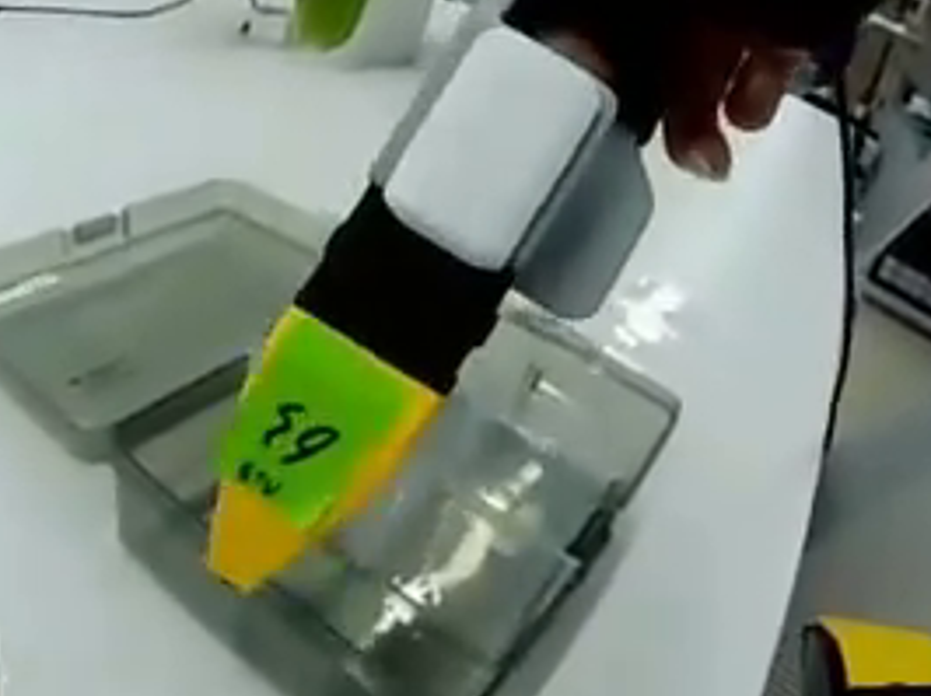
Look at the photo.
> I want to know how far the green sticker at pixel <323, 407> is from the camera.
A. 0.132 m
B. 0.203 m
A
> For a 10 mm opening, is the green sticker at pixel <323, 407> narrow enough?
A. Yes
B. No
B
